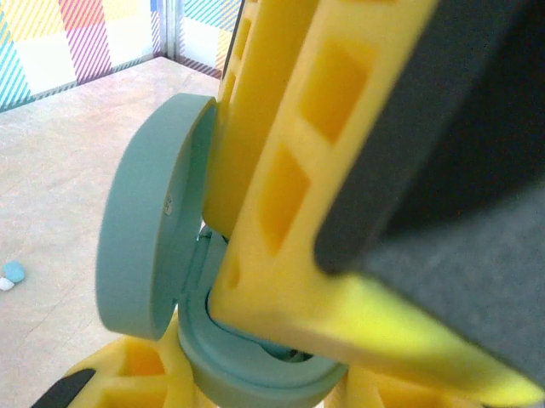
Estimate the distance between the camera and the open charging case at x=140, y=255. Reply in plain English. It's 4.9 centimeters away.
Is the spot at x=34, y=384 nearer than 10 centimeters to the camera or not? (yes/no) no
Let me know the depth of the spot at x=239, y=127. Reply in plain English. About 6.6 centimeters.
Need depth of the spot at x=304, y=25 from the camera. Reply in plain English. About 5.7 centimeters.
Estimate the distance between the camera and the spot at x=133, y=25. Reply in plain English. Depth: 68.3 centimeters.
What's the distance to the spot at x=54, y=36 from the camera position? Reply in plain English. 54.4 centimeters.
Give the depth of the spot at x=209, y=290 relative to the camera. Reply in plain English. That's 7.2 centimeters.
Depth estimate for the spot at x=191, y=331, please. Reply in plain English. Somewhere near 6.4 centimeters.
